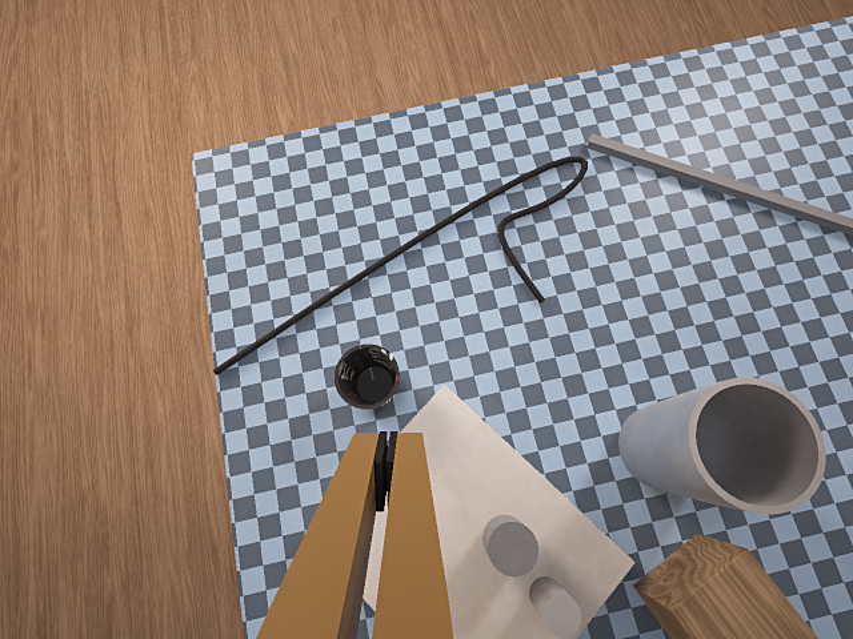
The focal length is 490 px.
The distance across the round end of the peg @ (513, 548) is 31 millimetres.
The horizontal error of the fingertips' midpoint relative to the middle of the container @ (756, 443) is 182 millimetres.
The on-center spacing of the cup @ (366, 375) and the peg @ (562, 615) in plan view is 189 millimetres.
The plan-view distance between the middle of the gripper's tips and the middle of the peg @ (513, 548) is 81 millimetres.
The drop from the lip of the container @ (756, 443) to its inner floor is 117 millimetres.
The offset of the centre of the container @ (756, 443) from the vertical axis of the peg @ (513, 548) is 138 millimetres.
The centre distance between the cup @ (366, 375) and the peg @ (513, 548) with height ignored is 146 millimetres.
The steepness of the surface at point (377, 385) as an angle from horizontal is 0 degrees.
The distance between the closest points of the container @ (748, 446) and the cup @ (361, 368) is 168 millimetres.
